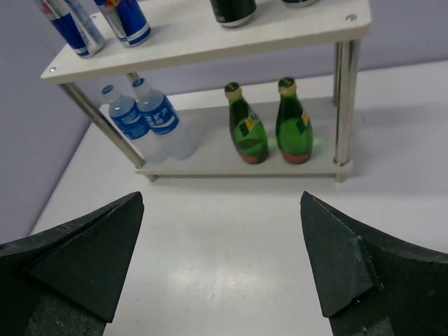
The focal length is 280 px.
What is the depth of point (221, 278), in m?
0.532
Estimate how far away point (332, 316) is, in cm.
10.1
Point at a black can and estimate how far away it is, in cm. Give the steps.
Location: (232, 13)
Endpoints: (214, 13), (253, 13)
Span in pixels = 253 - 214 = 39 px
Actual span ~ 5.0 cm
Depth = focal length * actual span / span in pixels = 280 * 5.0 / 39 = 35.9 cm
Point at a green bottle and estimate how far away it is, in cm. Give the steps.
Location: (248, 132)
Endpoints: (229, 128), (258, 118)
Span in pixels = sqrt((258 - 229)**2 + (128 - 118)**2) = 31 px
Actual span ~ 5.5 cm
Depth = focal length * actual span / span in pixels = 280 * 5.5 / 31 = 49.7 cm
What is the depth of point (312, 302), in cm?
46.6
